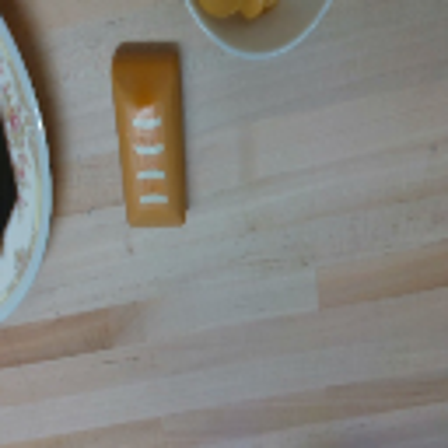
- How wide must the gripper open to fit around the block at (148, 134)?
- 1.8 in
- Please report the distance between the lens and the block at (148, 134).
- 12.5 in
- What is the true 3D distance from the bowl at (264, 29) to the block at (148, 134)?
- 3.9 in
